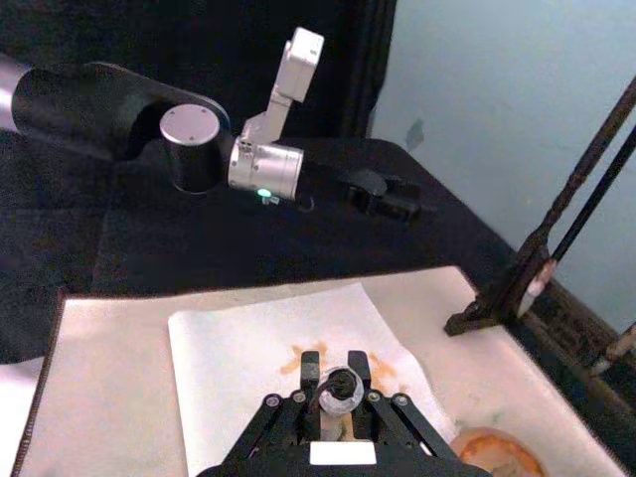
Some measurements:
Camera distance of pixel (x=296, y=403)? 13.8 cm
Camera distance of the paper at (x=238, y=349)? 39.1 cm
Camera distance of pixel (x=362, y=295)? 48.0 cm
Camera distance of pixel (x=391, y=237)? 59.5 cm
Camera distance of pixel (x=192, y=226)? 55.0 cm
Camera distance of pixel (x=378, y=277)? 51.4 cm
